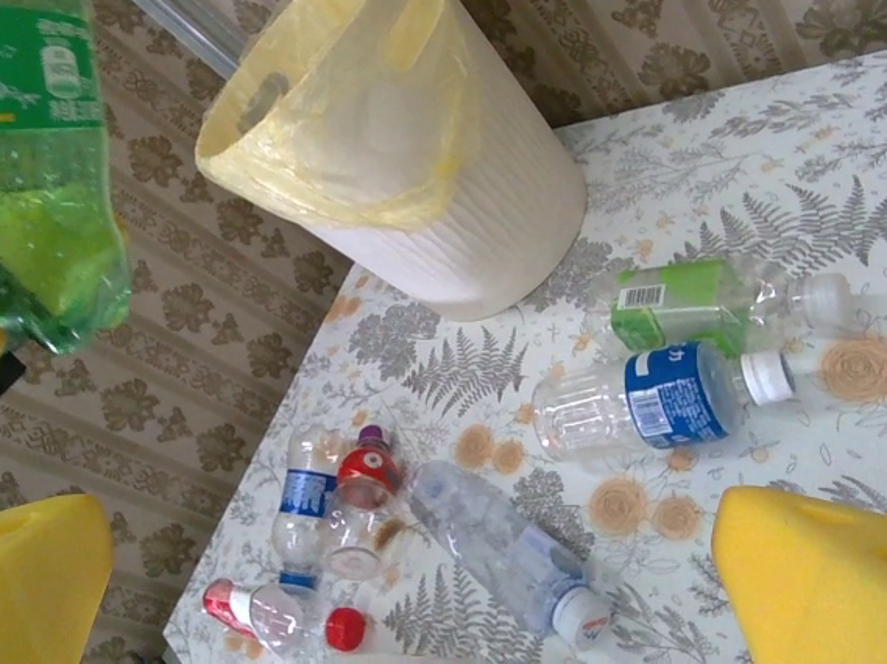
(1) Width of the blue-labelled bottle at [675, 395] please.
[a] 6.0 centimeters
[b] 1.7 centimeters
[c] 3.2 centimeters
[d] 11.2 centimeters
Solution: [a]
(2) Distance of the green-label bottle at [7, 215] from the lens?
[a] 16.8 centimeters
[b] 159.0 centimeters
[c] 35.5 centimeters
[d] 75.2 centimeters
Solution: [a]
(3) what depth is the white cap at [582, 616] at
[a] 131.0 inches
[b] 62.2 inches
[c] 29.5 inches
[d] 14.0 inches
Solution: [d]
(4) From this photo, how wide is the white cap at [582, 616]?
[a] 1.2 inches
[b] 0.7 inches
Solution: [a]
